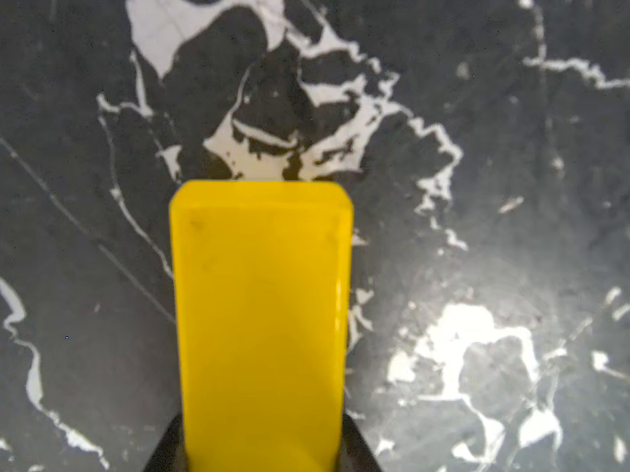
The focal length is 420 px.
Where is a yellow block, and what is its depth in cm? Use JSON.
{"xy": [262, 239], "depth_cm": 6.6}
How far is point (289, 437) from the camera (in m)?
0.076
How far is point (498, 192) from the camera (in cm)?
7.8
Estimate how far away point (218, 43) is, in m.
0.073
